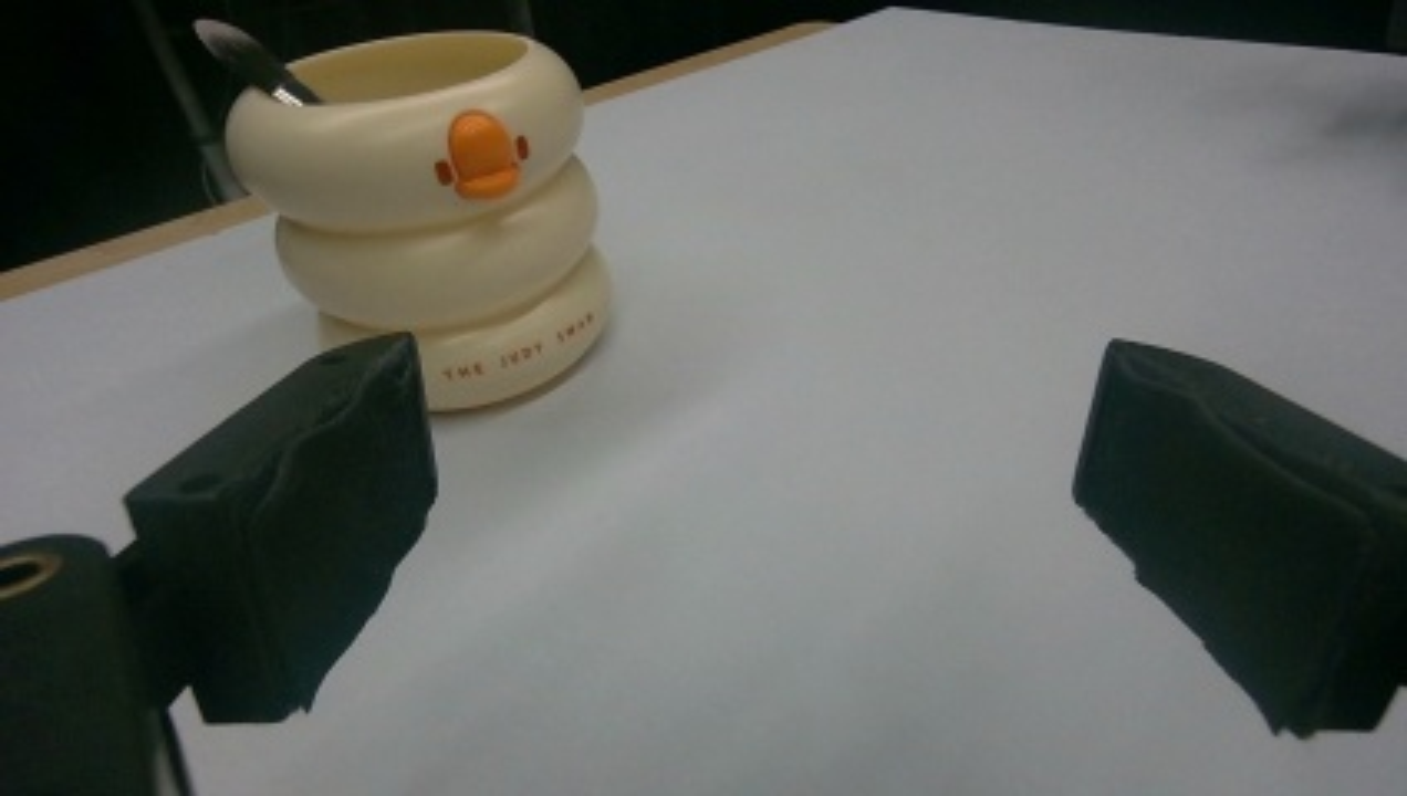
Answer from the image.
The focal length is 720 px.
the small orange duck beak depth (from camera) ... 7.5 inches
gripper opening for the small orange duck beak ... 0.7 inches
